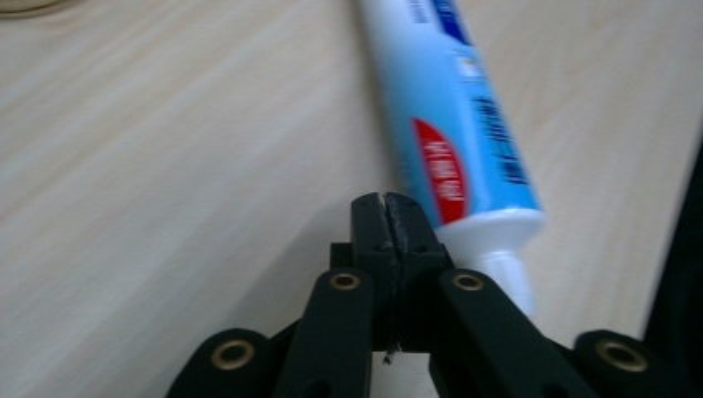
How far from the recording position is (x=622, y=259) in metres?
0.147

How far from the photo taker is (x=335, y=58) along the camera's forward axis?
0.517 ft

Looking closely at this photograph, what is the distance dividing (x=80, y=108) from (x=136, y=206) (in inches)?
1.76

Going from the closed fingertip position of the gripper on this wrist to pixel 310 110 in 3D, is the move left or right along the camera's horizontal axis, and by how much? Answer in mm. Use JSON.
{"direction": "left", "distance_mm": 26}

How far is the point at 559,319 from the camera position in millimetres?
133

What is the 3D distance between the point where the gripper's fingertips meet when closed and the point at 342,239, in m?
0.019

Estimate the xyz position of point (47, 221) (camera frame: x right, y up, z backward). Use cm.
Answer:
(-9.5, -0.7, -11.2)

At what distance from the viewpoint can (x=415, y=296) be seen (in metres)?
0.077

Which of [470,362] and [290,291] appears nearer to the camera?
[470,362]

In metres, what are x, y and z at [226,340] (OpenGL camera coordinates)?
(-0.020, -0.023, -0.058)

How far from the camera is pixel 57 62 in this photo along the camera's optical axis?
0.134m

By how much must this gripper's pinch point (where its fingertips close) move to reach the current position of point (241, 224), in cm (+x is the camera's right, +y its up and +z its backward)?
(-4.7, -0.1, -0.8)

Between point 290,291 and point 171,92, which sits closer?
point 290,291

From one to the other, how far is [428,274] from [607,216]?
123 millimetres

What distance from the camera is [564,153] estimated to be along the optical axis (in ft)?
0.532

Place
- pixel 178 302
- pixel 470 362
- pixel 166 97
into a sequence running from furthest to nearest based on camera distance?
pixel 166 97, pixel 178 302, pixel 470 362

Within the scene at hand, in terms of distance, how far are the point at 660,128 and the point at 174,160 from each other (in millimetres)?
225

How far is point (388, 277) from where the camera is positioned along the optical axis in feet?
0.250

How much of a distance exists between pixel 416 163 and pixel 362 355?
0.069 metres

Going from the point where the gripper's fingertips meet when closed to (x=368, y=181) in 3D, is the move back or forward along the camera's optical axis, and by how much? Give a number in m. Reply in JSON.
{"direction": "forward", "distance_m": 0.023}

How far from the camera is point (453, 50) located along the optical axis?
12.3cm

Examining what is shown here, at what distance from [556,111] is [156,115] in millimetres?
174

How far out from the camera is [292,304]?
0.378 feet

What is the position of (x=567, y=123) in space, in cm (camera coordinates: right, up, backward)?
(10.2, 3.6, -16.9)

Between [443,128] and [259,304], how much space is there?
0.083 m

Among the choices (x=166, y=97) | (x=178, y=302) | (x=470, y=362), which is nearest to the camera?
(x=470, y=362)
